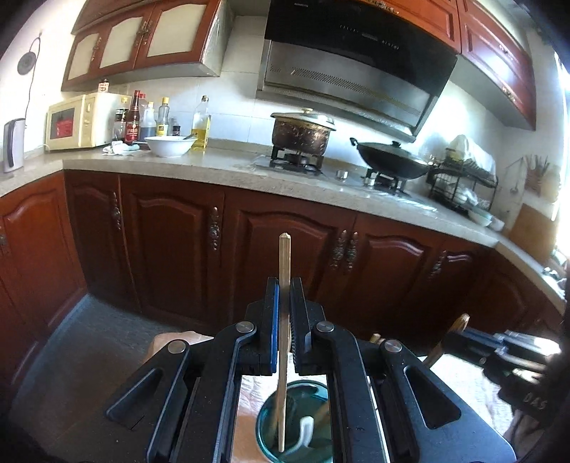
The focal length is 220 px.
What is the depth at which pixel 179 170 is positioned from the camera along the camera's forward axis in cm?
56.6

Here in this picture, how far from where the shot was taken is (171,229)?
2.189 feet

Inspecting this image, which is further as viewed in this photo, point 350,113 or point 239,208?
point 350,113

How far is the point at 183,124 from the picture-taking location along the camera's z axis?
100.7cm

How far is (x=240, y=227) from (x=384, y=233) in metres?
0.461

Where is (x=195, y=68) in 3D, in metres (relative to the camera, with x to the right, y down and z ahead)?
(-0.399, -0.758, 0.743)

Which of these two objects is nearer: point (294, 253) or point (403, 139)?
point (294, 253)

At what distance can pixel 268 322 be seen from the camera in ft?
0.269

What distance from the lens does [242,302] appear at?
790mm

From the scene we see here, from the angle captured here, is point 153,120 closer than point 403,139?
Yes

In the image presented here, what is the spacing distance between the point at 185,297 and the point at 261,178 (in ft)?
1.857

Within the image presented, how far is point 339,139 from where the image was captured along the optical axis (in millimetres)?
1052

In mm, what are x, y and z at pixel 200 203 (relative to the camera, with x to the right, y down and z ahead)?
(-244, -88, 626)

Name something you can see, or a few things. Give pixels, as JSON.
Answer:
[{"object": "white utensil handle", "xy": [305, 431]}, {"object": "single wooden chopstick", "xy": [284, 320]}, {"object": "teal cup", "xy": [263, 428]}]

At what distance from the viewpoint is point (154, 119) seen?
0.825 m

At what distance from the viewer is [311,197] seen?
59.5 cm

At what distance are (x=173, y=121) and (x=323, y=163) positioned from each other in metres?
0.776

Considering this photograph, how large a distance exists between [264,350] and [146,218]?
29.26 inches
